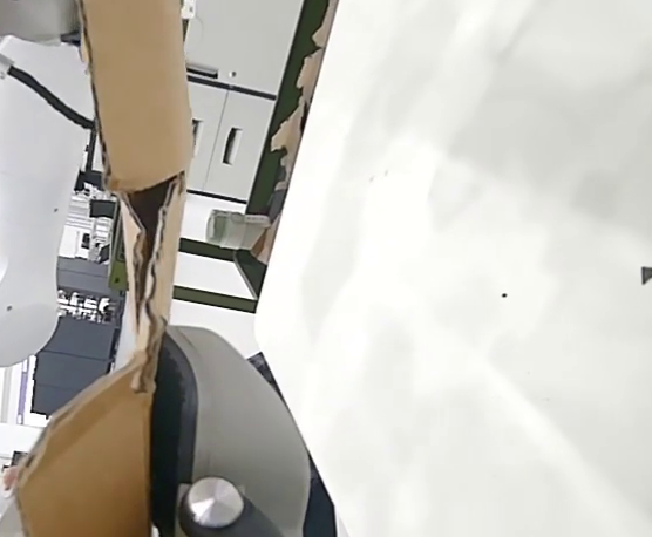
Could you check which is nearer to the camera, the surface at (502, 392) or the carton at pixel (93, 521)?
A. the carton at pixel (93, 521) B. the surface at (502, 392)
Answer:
A
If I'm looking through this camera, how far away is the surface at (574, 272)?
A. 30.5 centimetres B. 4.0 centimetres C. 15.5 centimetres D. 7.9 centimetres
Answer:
A
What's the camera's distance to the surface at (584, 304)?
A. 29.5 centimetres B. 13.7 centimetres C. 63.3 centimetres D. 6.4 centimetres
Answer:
A
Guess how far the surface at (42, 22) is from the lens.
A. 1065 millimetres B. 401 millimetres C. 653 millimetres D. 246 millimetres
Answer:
D
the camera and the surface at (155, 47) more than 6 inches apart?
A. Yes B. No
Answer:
B
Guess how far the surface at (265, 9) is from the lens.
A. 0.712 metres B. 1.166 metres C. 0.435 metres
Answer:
B
